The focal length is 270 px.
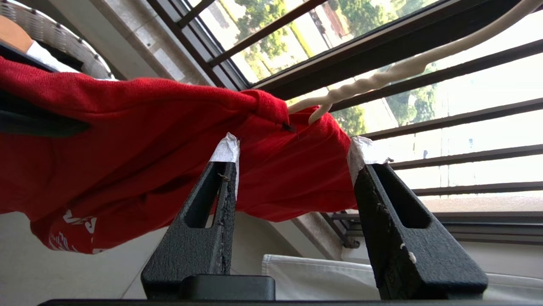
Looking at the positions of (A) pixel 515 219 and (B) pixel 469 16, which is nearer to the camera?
(B) pixel 469 16

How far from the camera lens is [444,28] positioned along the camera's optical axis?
607 mm

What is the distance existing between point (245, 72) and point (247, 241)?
2.110 ft

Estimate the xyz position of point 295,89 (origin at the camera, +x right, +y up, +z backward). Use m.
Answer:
(0.066, 0.189, -0.820)

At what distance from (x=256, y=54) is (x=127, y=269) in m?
0.753

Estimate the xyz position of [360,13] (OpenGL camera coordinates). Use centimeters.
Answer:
(21.8, 34.8, -68.1)

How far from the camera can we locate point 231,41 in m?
0.819

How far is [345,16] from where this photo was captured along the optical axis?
70.3 centimetres

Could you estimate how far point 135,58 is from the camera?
764mm

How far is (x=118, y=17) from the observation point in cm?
67.3

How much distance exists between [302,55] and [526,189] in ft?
2.606

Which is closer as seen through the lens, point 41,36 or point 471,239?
point 41,36

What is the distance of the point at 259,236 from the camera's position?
3.710ft

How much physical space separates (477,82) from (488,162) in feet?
0.936

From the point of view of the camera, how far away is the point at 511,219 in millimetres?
919

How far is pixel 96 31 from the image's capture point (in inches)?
28.72

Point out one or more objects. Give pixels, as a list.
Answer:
- hanger (382, 76)
